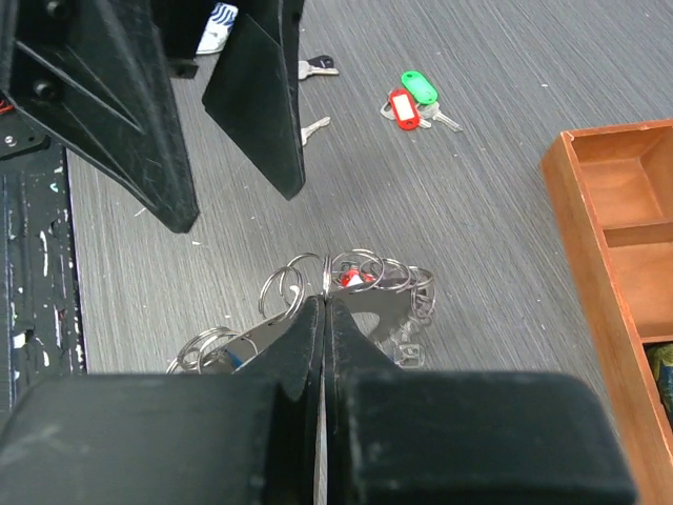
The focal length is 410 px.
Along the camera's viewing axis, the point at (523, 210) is 36.7 centimetres out.
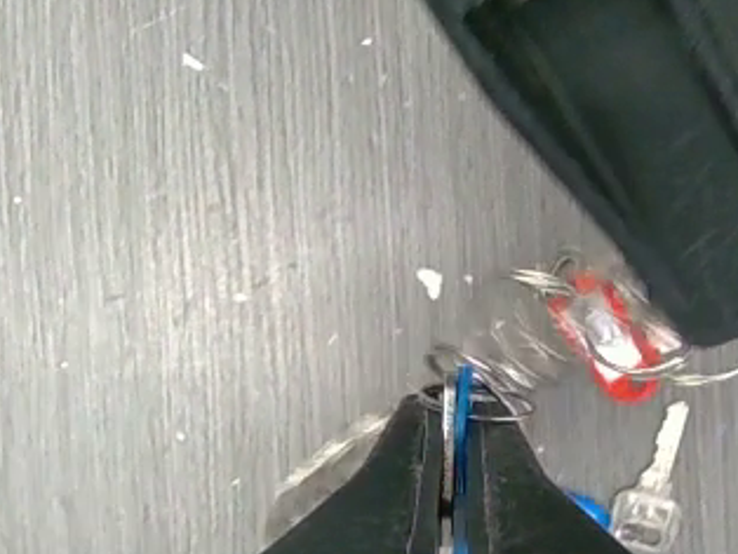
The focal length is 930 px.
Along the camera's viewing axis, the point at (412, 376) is 31.0 centimetres out.
